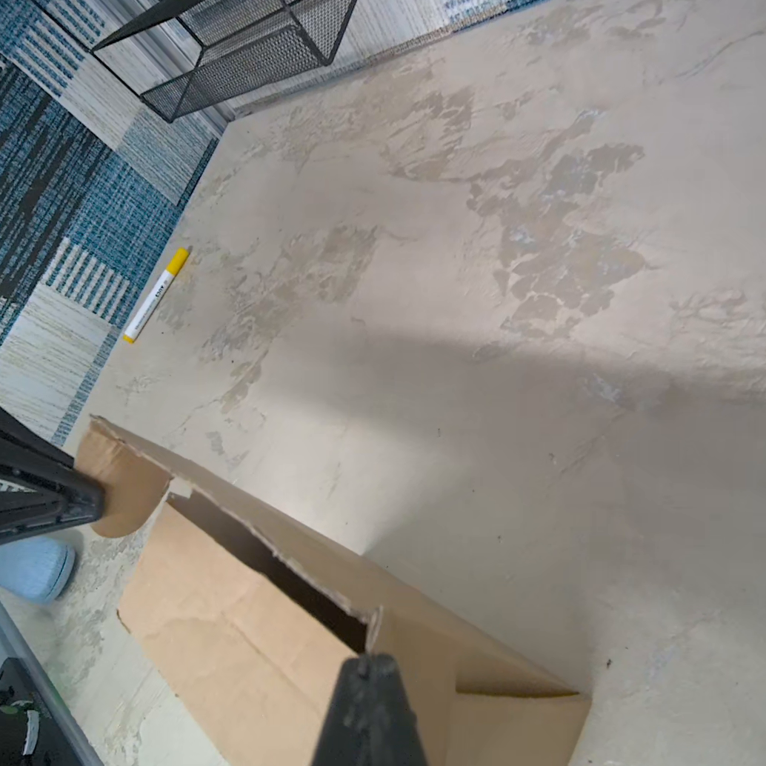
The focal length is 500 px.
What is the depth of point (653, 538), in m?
0.249
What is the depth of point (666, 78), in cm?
35.1
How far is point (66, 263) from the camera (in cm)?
71.8
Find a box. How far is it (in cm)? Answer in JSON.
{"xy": [252, 604], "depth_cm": 17.5}
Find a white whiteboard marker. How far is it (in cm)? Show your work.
Position in the image: (183, 252)
Edges: (126, 340), (185, 248)
Size in pixels = sqrt((185 - 126)**2 + (340 - 248)**2) = 109 px
True size ~ 14.2 cm
Depth = focal length * true size / size in pixels = 500 * 14.2 / 109 = 65.1 cm
